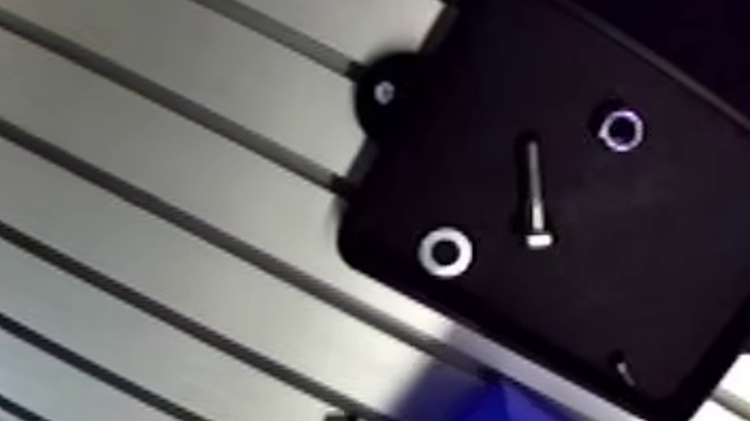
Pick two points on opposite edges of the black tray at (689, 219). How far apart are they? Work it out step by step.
Actual span ≈ 14.9 cm
Edge pixels: (485, 333), (655, 59)
Span in pixels = sqrt((655 - 485)^2 + (333 - 59)^2) = 322 px
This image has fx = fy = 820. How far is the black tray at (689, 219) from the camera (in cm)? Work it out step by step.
Depth = focal length * actual span / span in pixels = 820 * 14.9 / 322 = 37.9 cm
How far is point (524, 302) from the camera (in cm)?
38.8
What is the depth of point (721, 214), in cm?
36.7
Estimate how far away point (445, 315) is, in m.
0.376
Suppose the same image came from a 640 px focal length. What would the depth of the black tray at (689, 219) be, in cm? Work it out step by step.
Depth = focal length * actual span / span in pixels = 640 * 14.9 / 322 = 29.6 cm
